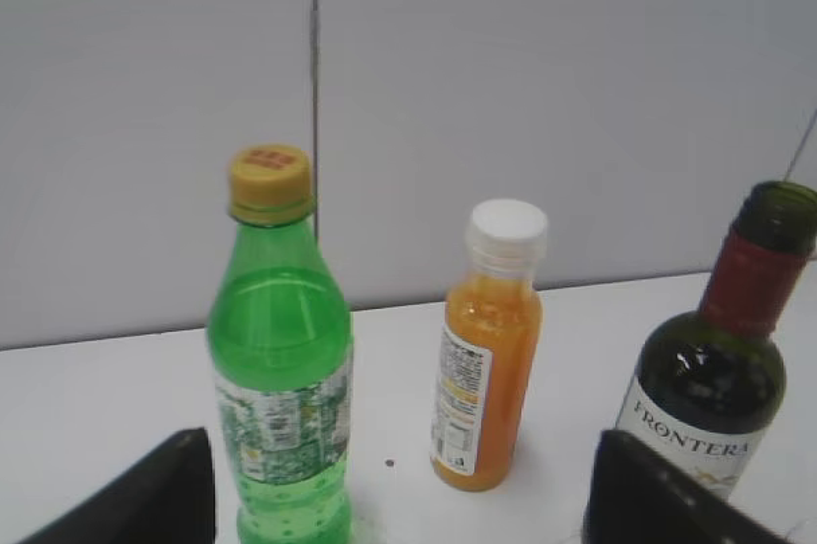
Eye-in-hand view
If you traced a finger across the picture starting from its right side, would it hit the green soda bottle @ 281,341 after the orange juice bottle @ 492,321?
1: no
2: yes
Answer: 2
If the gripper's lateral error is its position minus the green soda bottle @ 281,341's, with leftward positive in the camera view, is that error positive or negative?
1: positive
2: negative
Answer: 2
